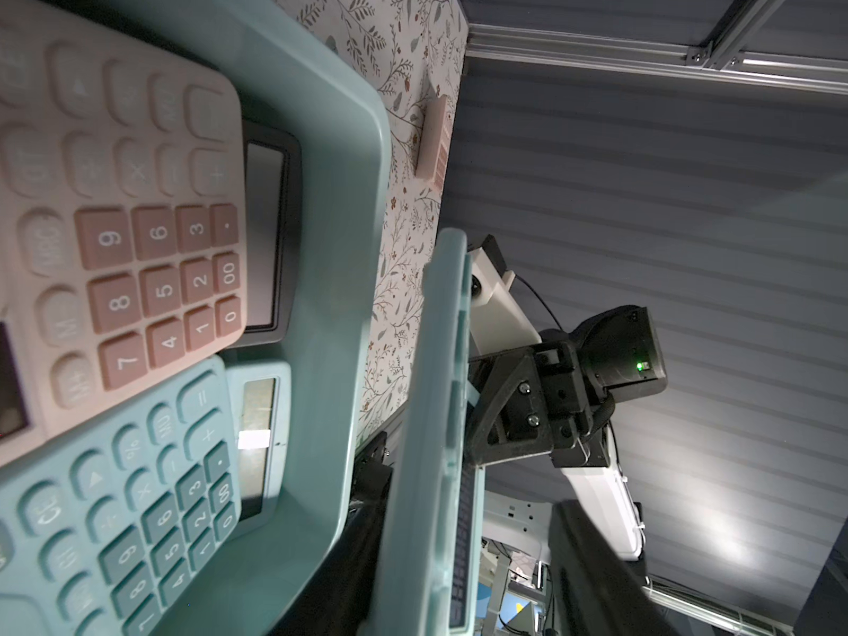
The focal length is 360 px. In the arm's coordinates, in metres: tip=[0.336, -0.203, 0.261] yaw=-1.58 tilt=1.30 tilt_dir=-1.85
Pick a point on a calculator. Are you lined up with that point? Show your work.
Calculator: pixel (104, 232)
Where the gripper would land if lowered vertically: (95, 398)
Offset right in the image ≈ 0.031 m
Offset up in the image ≈ 0.044 m
Image right, in the arm's axes = (cos(yaw), sin(yaw)) = (cos(-1.58), sin(-1.58)) = (-0.009, -1.000)
Image up, in the arm's axes = (-sin(yaw), cos(yaw)) = (1.000, -0.009)
Move = offset right · image right + offset up · image up = 0.031 · (-0.009, -1.000) + 0.044 · (1.000, -0.009) = (0.044, -0.031) m
Target = tip + move = (0.336, -0.203) + (0.044, -0.031) = (0.380, -0.234) m
Length of the move = √(0.044² + (-0.031)²) = 0.054 m
Lined up (within 0.02 m)? 0.054 ≥ 0.02, so no
